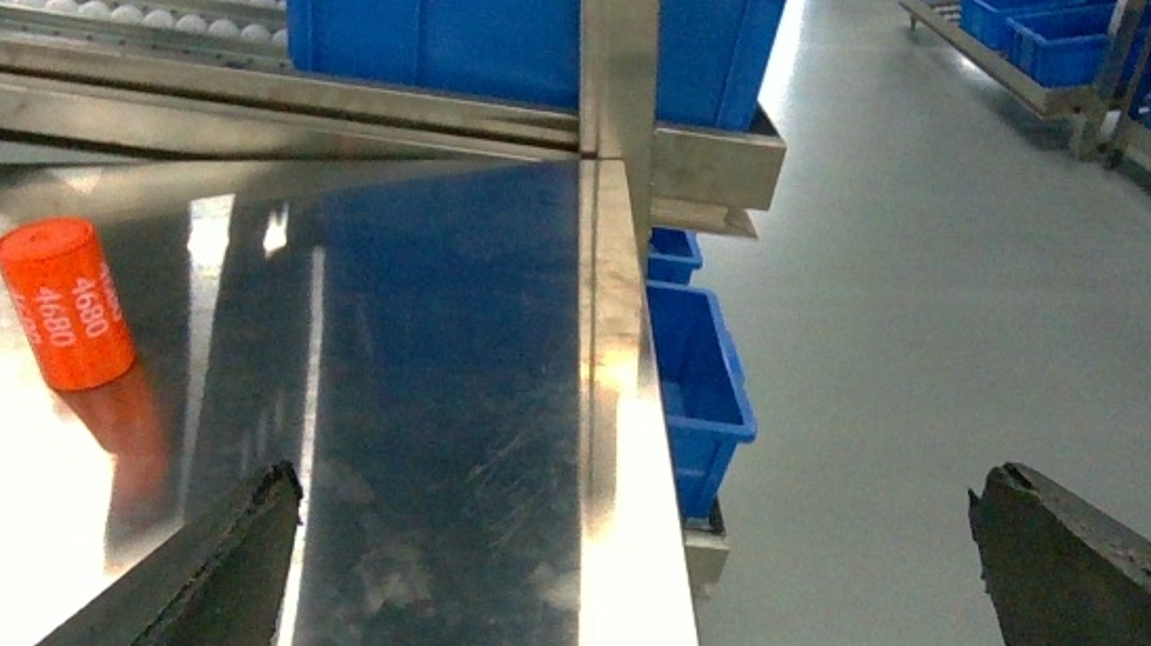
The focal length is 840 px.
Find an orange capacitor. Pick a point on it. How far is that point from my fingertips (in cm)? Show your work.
Where the fingertips would meet: pixel (628, 487), depth ≈ 10.1 cm
Orange capacitor: pixel (51, 259), depth ≈ 42.3 cm
Ahead = object depth - fingertip depth = 42.3 - 10.1 = 32.2 cm
Right of the fingertips ≈ -26.3 cm
Down from the fingertips ≈ -4.2 cm
Straight-line distance = sqrt(ahead^2 + right^2 + down^2) = sqrt(32.2^2 + (-26.3)^2 + (-4.2)^2) = 41.8 cm
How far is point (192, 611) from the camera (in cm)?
8.1
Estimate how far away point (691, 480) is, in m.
1.114
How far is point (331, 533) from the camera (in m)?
0.372
